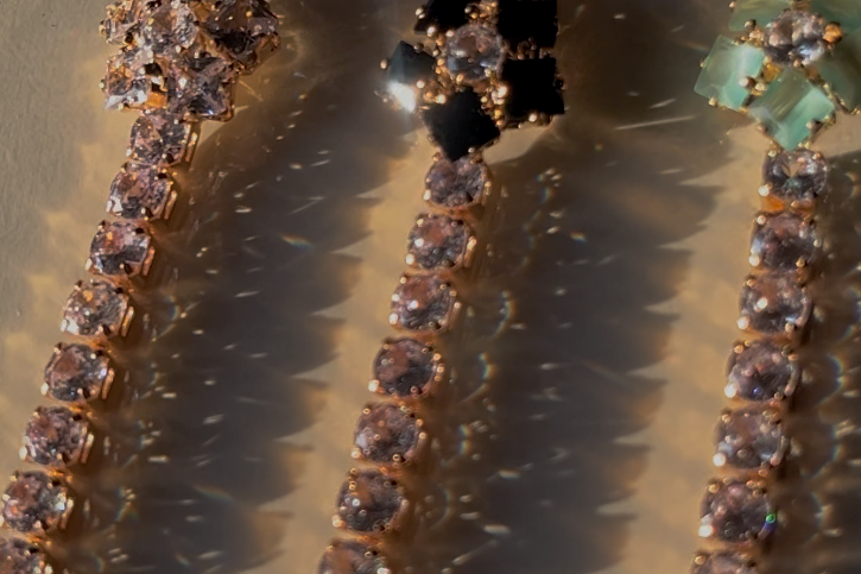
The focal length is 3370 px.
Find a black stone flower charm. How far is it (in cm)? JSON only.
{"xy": [475, 65], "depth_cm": 20.1}
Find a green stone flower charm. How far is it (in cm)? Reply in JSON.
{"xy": [799, 54], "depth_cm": 19.6}
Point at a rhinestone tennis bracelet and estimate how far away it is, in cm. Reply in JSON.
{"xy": [767, 361], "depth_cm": 19.0}
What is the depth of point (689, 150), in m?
0.20
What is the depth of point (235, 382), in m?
0.20
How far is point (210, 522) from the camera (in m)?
0.20
